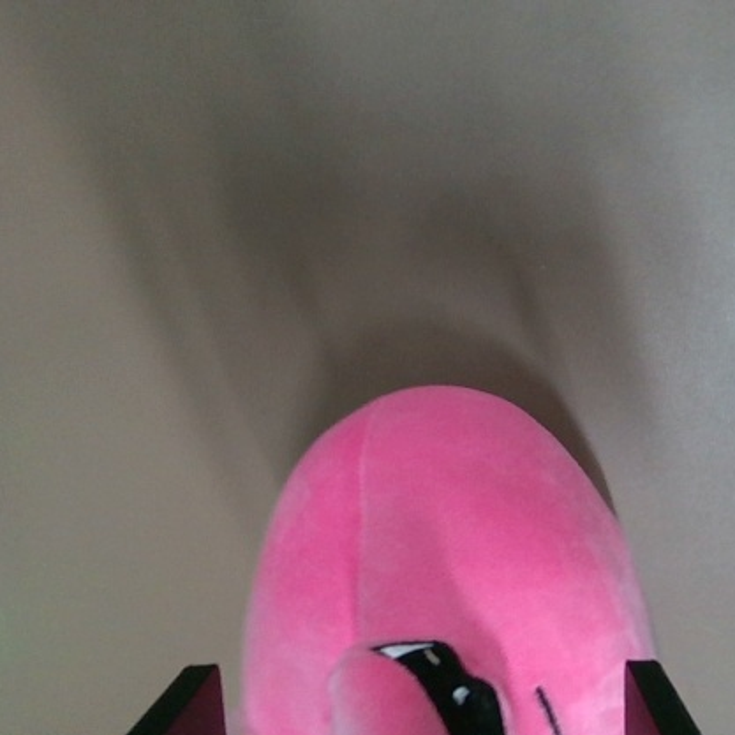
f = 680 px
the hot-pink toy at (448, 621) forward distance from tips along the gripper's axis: 2.1 centimeters
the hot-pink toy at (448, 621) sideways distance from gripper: right 0.5 centimeters
